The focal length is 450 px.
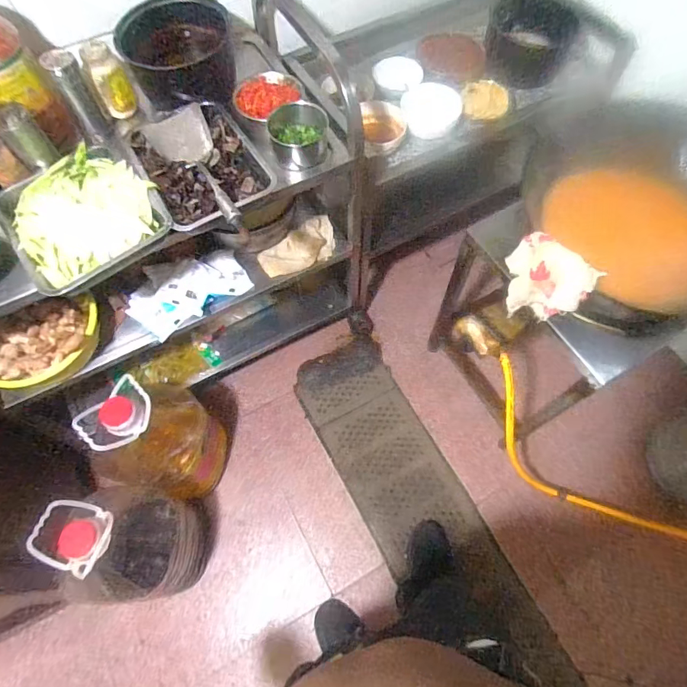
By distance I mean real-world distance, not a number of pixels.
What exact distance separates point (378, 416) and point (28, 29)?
1.297 meters

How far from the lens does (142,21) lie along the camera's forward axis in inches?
36.08

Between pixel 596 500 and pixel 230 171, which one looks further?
pixel 596 500

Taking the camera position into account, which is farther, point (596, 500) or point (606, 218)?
point (596, 500)

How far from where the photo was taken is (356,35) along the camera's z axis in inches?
49.94

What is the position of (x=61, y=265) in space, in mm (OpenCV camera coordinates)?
(-476, -133, 758)

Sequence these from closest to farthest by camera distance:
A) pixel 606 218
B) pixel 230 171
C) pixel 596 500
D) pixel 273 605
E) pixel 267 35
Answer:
1. pixel 230 171
2. pixel 606 218
3. pixel 267 35
4. pixel 273 605
5. pixel 596 500

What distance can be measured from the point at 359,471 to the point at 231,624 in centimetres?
55.2

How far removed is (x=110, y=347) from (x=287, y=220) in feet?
1.750

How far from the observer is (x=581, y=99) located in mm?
1163

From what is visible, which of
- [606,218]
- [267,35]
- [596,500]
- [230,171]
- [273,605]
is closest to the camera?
[230,171]

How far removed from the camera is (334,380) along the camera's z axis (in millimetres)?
1569

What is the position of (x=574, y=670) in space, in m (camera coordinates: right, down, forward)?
(0.584, 0.825, 1.133)

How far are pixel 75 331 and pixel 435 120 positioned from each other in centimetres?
96.1

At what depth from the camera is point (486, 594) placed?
1260 millimetres

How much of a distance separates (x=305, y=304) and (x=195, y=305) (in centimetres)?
51.6

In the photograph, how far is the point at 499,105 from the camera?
112.2 cm

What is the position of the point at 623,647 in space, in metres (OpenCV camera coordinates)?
(0.737, 0.801, 1.182)

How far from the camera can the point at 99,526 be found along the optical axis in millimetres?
882

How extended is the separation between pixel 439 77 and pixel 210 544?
1422 millimetres

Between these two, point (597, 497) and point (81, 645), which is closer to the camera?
point (81, 645)

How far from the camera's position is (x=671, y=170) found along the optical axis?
907mm

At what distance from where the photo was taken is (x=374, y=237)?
1.231 meters
